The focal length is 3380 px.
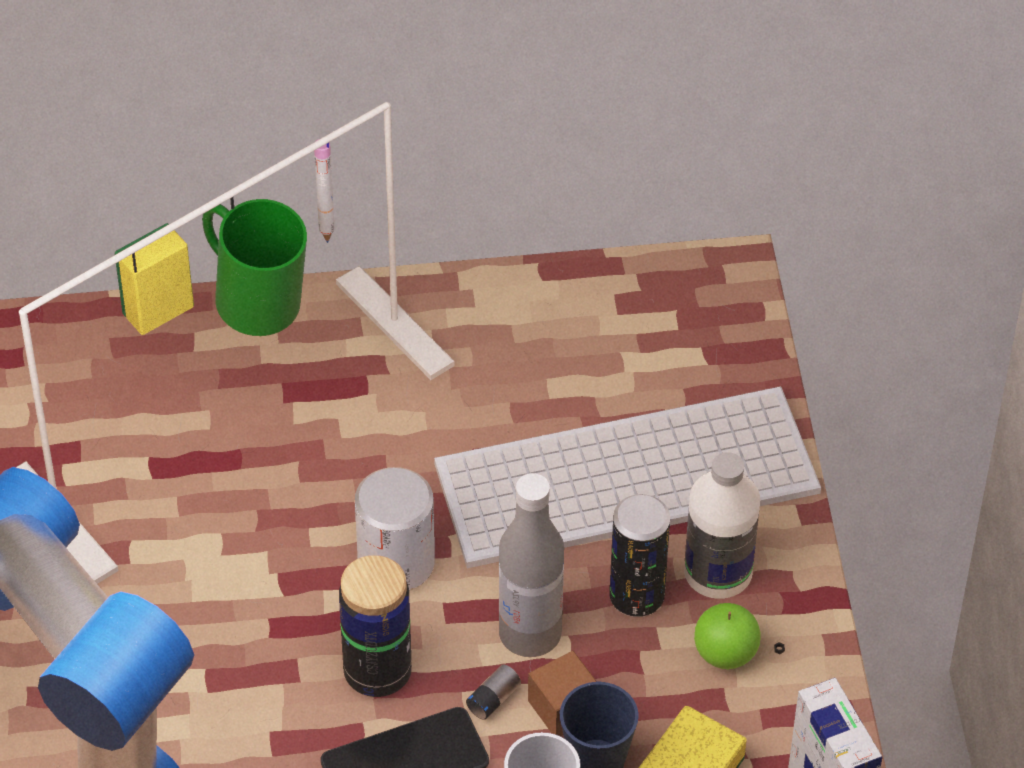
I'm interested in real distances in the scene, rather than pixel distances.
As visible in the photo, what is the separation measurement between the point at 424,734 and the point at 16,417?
0.56 meters

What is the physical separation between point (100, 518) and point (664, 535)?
1.858ft

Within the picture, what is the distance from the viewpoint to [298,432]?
11.045 feet

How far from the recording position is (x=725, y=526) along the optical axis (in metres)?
3.15

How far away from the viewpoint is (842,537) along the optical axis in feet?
14.41

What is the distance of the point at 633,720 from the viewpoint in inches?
121.02

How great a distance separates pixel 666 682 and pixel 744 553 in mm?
142

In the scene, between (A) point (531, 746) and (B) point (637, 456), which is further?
(B) point (637, 456)

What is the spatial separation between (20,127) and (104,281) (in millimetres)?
319

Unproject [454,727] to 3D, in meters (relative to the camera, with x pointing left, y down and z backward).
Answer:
(0.053, 0.319, -3.144)

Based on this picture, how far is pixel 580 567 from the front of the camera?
10.719ft

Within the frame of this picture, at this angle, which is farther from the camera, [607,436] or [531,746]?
[607,436]

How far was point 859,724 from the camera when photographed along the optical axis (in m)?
2.97

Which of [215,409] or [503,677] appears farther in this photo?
[215,409]

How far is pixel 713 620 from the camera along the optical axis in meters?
3.16

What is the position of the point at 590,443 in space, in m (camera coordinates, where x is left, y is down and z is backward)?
(-0.077, 0.059, -3.339)

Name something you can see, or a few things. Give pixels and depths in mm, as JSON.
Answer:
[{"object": "cup", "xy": [599, 724], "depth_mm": 3126}]

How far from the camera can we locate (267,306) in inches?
124.21
